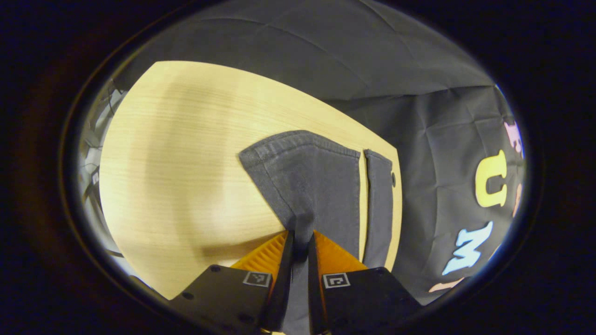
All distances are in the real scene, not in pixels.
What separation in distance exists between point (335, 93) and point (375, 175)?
2.804ft

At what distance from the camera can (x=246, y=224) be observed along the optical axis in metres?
0.14

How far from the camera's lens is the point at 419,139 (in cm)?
72.9

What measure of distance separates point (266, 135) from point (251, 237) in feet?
0.45

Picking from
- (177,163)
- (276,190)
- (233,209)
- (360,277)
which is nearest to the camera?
(360,277)

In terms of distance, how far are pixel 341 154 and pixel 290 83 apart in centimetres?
81.2

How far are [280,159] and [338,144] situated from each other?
5.31 inches

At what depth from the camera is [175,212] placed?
0.10m

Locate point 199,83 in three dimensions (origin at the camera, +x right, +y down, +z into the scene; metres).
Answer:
(-0.120, -0.121, 0.122)

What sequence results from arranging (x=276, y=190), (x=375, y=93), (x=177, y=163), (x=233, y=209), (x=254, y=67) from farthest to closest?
(x=375, y=93) > (x=254, y=67) > (x=276, y=190) > (x=233, y=209) > (x=177, y=163)

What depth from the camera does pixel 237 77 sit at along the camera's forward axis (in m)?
0.16

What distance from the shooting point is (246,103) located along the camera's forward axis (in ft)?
0.54

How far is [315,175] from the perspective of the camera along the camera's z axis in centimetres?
20.5

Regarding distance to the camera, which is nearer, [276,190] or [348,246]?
[276,190]

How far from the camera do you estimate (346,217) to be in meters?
0.25

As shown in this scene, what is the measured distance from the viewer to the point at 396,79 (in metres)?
0.66

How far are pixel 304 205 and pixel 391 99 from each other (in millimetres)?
1247

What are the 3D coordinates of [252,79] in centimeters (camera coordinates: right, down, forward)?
(-6.7, -15.0, 17.2)

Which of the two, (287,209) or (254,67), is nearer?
(287,209)

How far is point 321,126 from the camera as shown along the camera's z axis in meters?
0.25

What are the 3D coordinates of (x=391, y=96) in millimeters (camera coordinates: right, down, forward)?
(724, -650, 849)

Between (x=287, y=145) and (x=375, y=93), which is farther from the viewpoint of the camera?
(x=375, y=93)

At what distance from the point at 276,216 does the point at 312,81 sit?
37.26 inches
